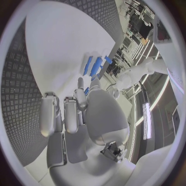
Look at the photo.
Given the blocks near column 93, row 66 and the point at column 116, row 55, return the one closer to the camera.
the blocks near column 93, row 66
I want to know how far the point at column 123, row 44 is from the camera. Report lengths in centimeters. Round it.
about 174 cm
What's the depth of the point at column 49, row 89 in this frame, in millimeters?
about 85 mm
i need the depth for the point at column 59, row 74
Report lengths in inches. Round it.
about 3 in
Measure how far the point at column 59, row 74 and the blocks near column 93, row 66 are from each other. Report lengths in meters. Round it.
about 0.10 m
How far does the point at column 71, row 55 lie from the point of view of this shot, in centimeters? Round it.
about 8 cm
